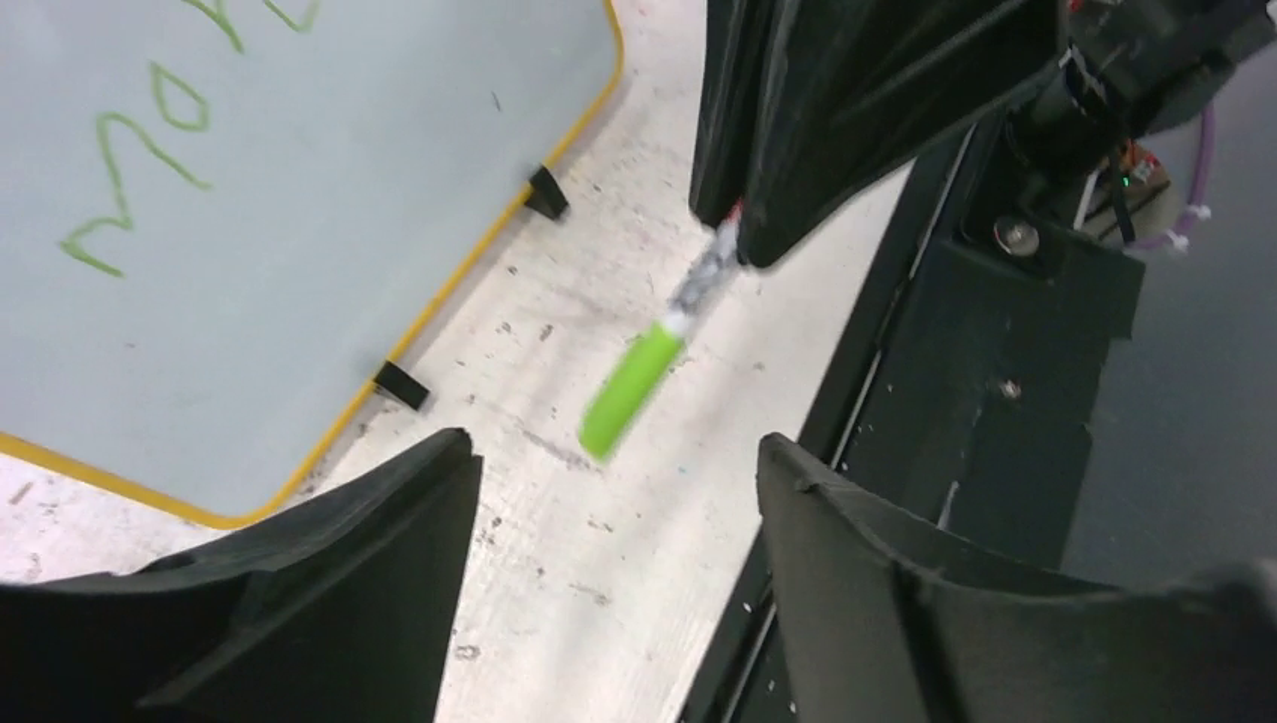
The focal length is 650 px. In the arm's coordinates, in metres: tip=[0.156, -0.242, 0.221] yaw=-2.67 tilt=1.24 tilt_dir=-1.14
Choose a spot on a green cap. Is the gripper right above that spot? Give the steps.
Green cap: at (640, 369)
Going straight down, the gripper lands at: (586, 537)
Error right in the image: about 0.008 m
Error up in the image: about 0.025 m
Image right, in the arm's axes = (cos(yaw), sin(yaw)) = (cos(-2.67), sin(-2.67)) = (-0.891, -0.454)
Image up, in the arm's axes = (-sin(yaw), cos(yaw)) = (0.454, -0.891)
Move = error right * image right + error up * image up = 0.008 * (-0.891, -0.454) + 0.025 * (0.454, -0.891) = (0.004, -0.026) m
Target = tip + move = (0.156, -0.242) + (0.004, -0.026) = (0.160, -0.268) m
Distance to move = sqrt(0.004^2 + (-0.026)^2) = 0.026 m
Lined up (within 0.02 m)? 0.026 >= 0.02, so no
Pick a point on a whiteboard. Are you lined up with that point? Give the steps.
Whiteboard: at (273, 154)
Going straight down, the gripper lands at: (586, 537)
Error right in the image: about -0.135 m
Error up in the image: about 0.134 m
Image right, in the arm's axes = (cos(yaw), sin(yaw)) = (cos(-2.67), sin(-2.67)) = (-0.891, -0.454)
Image up, in the arm's axes = (-sin(yaw), cos(yaw)) = (0.454, -0.891)
Move = error right * image right + error up * image up = -0.135 * (-0.891, -0.454) + 0.134 * (0.454, -0.891) = (0.181, -0.058) m
Target = tip + move = (0.156, -0.242) + (0.181, -0.058) = (0.337, -0.300) m
Distance to move = sqrt(0.181^2 + (-0.058)^2) = 0.190 m
Lined up (within 0.02 m)? 0.190 >= 0.02, so no
